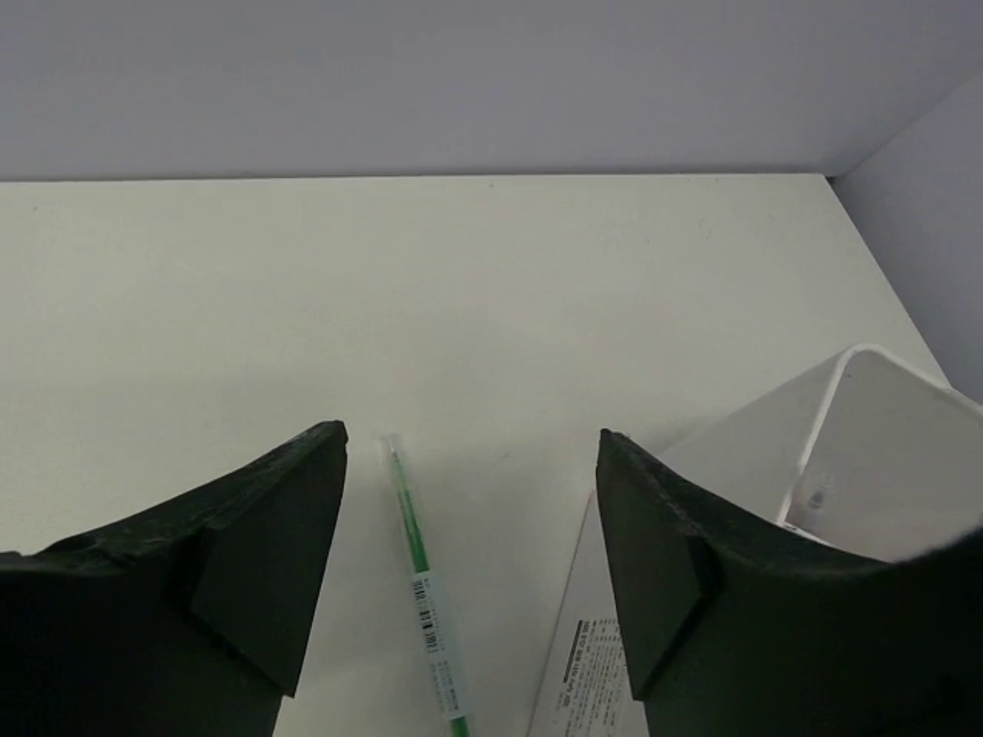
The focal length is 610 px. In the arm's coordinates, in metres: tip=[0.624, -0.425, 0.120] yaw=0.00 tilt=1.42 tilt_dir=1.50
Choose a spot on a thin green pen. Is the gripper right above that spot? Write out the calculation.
Thin green pen: at (401, 479)
Going straight down, the gripper lands at: (380, 528)
Error right in the picture ≈ 0.007 m
Error up in the picture ≈ 0.020 m
Picture right, in the arm's axes = (cos(yaw), sin(yaw)) = (cos(0.00), sin(0.00)) = (1.000, 0.000)
Picture up, in the arm's axes = (-sin(yaw), cos(yaw)) = (0.000, 1.000)
Move = error right × picture right + error up × picture up = 0.007 × (1.000, 0.000) + 0.020 × (0.000, 1.000) = (0.007, 0.020) m
New position = tip + move = (0.624, -0.425) + (0.007, 0.020) = (0.631, -0.405) m
Distance to move = √(0.007² + 0.020²) = 0.021 m
Lined up (within 0.02 m)? 0.021 ≥ 0.02, so no
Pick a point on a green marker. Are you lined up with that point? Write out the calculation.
Green marker: at (432, 610)
Going straight down, the gripper lands at: (380, 528)
Error right in the picture ≈ 0.022 m
Error up in the picture ≈ -0.026 m
Picture right, in the arm's axes = (cos(yaw), sin(yaw)) = (cos(0.00), sin(0.00)) = (1.000, 0.000)
Picture up, in the arm's axes = (-sin(yaw), cos(yaw)) = (0.000, 1.000)
Move = error right × picture right + error up × picture up = 0.022 × (1.000, 0.000) + (-0.026) × (0.000, 1.000) = (0.022, -0.026) m
New position = tip + move = (0.624, -0.425) + (0.022, -0.026) = (0.646, -0.451) m
Distance to move = √(0.022² + (-0.026)²) = 0.034 m
Lined up (within 0.02 m)? 0.034 ≥ 0.02, so no
